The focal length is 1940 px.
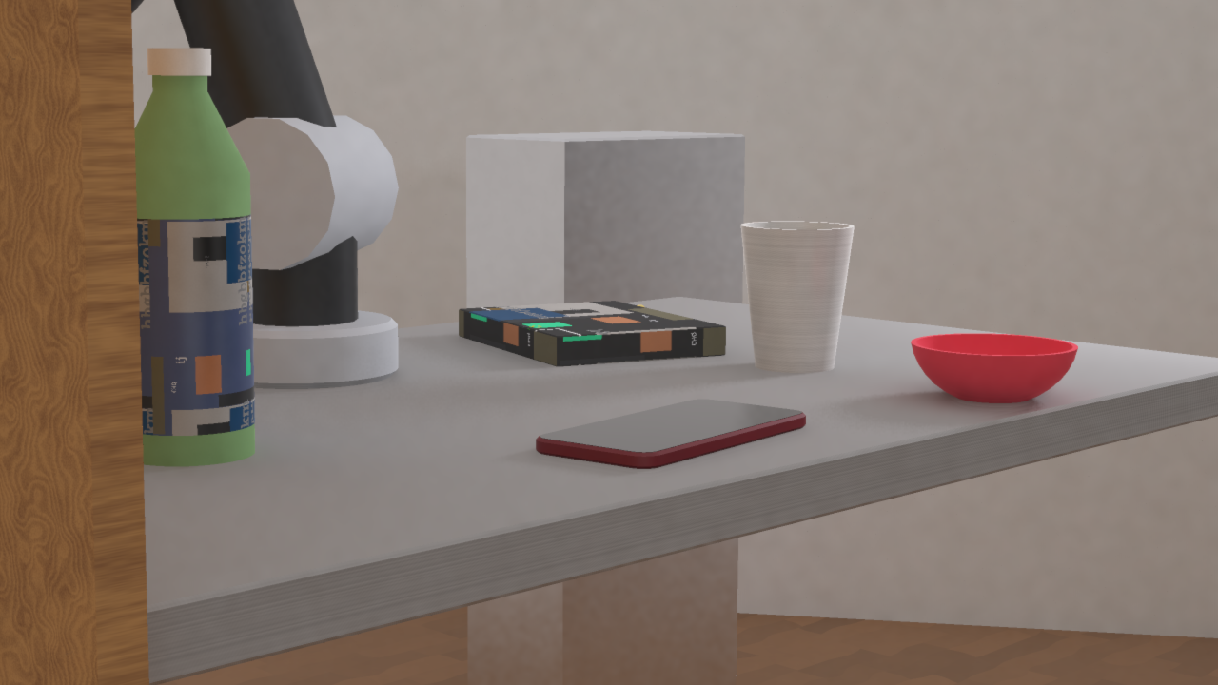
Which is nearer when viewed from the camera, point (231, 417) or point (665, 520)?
point (665, 520)

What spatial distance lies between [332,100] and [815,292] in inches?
111.80

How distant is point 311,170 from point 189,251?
9.21 inches

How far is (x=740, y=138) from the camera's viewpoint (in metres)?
3.167

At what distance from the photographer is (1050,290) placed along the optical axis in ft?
12.308

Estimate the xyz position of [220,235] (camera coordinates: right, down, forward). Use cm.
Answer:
(-18.5, -5.1, 92.5)

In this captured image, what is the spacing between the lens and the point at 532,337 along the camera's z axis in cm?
128.6

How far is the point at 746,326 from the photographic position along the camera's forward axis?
57.67 inches

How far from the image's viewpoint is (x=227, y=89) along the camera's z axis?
46.03 inches

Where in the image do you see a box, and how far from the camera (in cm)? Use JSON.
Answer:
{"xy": [591, 333], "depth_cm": 126.8}

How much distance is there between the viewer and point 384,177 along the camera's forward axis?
1218mm

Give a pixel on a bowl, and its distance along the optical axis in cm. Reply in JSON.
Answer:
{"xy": [993, 370], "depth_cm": 110.2}

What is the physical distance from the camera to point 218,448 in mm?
937

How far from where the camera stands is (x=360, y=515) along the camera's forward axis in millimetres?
832

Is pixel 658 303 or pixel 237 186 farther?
pixel 658 303

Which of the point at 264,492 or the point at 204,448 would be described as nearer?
the point at 264,492

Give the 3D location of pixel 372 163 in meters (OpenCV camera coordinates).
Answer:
(-0.147, -0.111, 1.203)

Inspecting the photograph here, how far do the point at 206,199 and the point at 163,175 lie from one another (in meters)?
0.023

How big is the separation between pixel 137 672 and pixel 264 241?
0.516 meters
